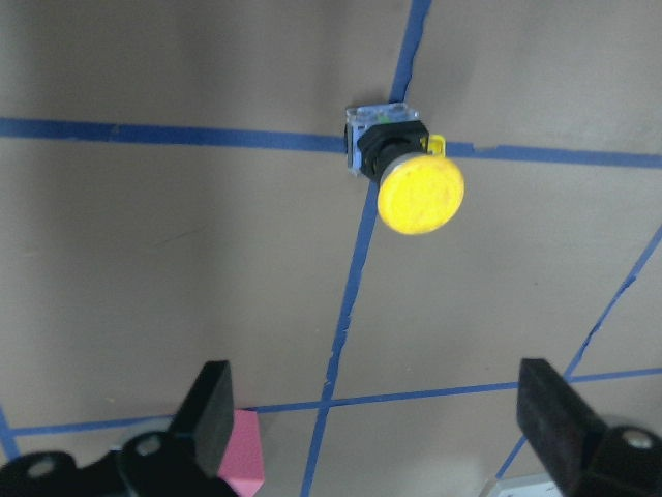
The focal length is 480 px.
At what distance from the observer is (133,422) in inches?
14.68

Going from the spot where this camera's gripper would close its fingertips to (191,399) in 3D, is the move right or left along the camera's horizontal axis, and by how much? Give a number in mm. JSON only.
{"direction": "left", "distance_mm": 47}

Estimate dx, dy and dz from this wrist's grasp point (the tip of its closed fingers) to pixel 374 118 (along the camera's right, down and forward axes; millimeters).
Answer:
(6, -103, 84)

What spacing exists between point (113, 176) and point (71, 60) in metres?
0.059

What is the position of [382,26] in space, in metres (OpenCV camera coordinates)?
(0.020, -0.104, 0.228)

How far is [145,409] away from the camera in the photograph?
1.204ft

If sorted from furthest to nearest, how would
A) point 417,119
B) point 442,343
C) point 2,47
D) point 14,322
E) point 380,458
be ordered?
point 380,458 → point 442,343 → point 14,322 → point 417,119 → point 2,47

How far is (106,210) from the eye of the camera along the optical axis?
0.258m

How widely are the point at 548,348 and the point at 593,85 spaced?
0.249 meters

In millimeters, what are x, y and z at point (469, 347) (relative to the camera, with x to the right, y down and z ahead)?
(109, 85, 408)

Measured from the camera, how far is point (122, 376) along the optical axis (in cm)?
33.9

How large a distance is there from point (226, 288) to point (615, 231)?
28.5 cm

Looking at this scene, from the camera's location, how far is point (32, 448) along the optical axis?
365 millimetres

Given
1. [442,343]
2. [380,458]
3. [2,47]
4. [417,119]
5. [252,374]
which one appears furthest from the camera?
[380,458]

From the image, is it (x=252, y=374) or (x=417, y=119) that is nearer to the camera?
(x=417, y=119)

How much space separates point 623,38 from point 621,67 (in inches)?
0.67

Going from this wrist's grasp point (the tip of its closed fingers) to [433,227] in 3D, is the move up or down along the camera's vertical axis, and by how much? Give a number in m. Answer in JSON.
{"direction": "up", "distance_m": 0.047}

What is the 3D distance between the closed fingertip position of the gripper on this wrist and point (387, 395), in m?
0.283

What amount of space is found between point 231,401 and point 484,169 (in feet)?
0.708

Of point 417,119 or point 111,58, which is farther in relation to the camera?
point 417,119

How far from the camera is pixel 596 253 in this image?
37.0 cm

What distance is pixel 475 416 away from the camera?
48.4cm

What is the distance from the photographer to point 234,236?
28.6 cm

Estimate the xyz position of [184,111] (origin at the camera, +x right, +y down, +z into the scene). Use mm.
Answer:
(-75, -65, 233)

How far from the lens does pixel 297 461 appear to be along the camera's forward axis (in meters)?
0.461

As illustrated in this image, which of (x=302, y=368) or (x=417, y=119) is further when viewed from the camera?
(x=302, y=368)

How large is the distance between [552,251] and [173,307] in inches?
10.64
